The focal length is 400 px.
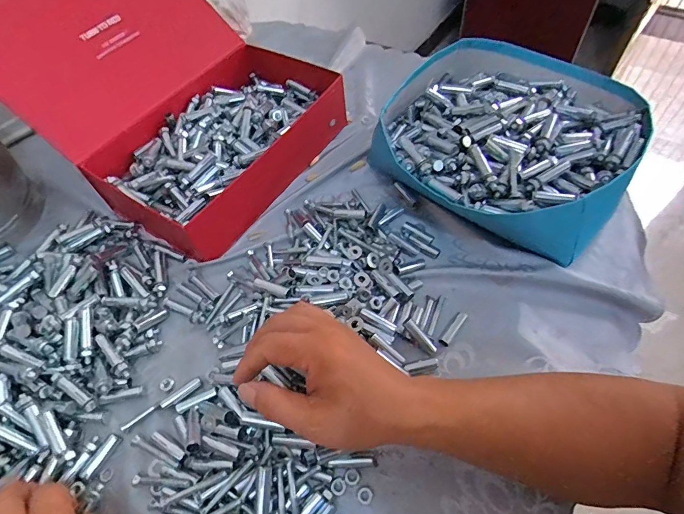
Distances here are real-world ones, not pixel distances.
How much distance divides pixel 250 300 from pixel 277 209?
130mm

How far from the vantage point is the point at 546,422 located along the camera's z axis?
29.7 cm

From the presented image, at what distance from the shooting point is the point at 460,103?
49.0cm

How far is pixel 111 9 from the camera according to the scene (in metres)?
0.52

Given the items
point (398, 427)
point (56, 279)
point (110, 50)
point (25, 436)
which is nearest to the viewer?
point (398, 427)

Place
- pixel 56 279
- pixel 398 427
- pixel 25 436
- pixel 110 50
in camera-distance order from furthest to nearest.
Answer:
pixel 110 50
pixel 56 279
pixel 25 436
pixel 398 427

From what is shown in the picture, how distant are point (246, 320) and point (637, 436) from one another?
340mm

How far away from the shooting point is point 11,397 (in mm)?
367

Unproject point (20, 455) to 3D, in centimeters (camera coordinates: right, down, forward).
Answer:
(-28.9, 17.8, 36.1)

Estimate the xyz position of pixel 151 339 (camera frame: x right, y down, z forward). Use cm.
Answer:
(-19.7, 8.5, 41.6)

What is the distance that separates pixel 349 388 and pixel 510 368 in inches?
7.55

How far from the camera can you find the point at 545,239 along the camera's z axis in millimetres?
414

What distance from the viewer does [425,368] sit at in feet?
1.26

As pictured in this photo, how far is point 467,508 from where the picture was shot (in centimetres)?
32.3

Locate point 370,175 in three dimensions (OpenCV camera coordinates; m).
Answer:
(0.039, -0.109, 0.541)

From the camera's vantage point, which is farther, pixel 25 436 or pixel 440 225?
pixel 440 225

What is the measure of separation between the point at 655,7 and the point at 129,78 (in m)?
2.34

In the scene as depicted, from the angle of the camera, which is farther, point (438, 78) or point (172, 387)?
point (438, 78)

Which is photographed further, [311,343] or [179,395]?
[179,395]

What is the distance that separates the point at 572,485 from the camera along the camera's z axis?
30.3cm

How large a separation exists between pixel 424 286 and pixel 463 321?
5.4cm

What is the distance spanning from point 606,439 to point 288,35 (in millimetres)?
775

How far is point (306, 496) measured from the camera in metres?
0.33
